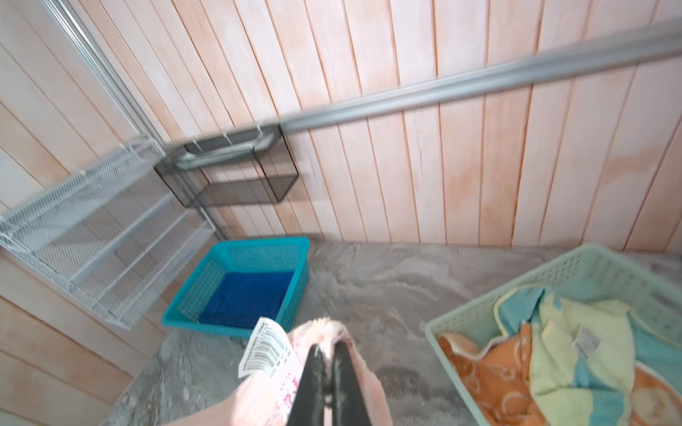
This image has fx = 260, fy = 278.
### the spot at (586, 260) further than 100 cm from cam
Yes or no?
No

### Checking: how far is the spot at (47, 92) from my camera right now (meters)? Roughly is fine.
About 0.55 m

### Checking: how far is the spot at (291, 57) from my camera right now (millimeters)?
About 513 mm

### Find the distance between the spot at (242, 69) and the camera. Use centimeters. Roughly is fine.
About 55 cm

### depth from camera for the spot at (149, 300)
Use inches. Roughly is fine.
About 24 in

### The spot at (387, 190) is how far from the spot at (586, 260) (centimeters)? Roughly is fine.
About 38 cm

